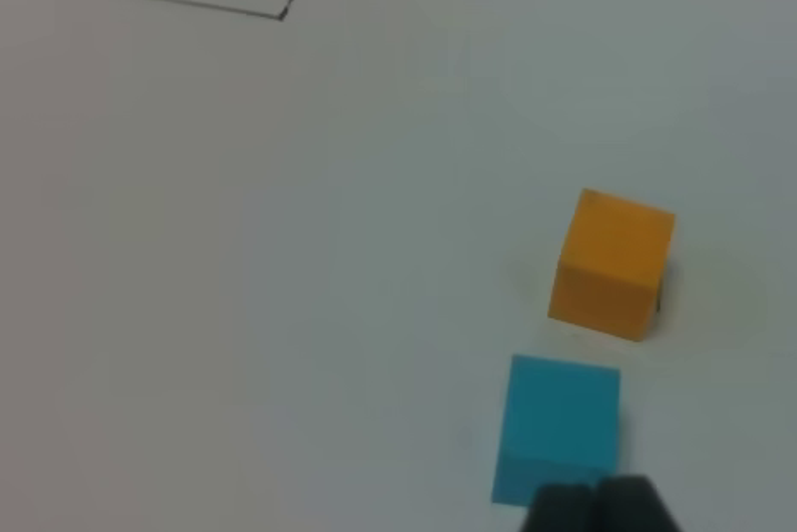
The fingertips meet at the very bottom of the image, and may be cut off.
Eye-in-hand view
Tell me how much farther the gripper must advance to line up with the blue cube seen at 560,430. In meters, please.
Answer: ~0.207 meters
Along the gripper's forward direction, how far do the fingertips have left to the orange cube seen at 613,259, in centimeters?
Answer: ~27.3 centimeters
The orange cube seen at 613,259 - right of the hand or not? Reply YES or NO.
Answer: YES
